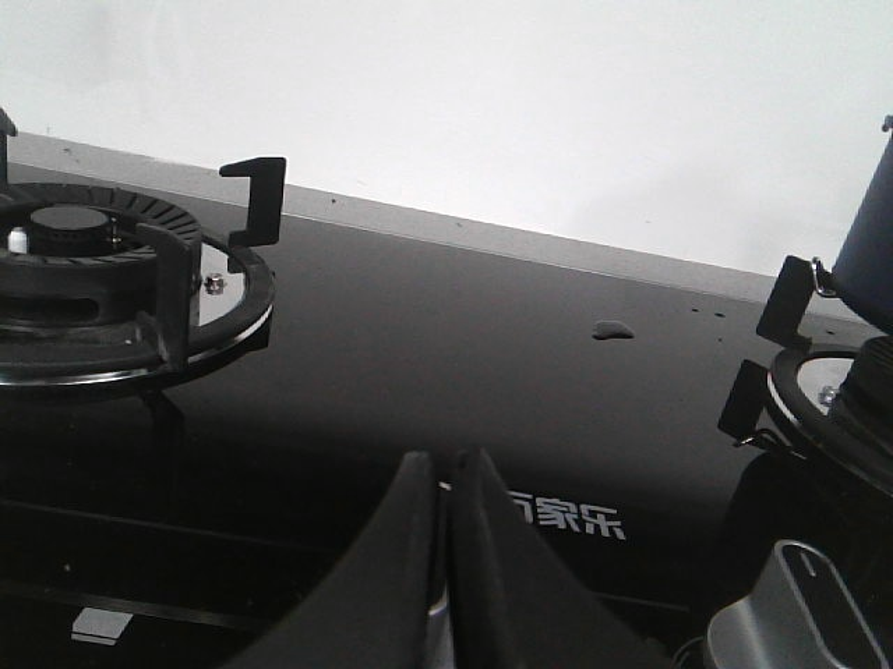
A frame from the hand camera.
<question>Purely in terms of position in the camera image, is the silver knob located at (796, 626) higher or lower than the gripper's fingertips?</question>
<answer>lower</answer>
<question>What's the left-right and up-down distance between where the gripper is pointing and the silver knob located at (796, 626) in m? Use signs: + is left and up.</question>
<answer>-0.089, -0.066</answer>
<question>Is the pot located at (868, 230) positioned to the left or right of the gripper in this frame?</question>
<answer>right</answer>
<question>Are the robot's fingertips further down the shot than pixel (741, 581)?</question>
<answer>no</answer>
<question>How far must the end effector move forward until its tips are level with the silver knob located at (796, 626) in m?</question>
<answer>0.038</answer>
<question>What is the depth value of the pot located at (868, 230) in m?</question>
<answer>0.311</answer>
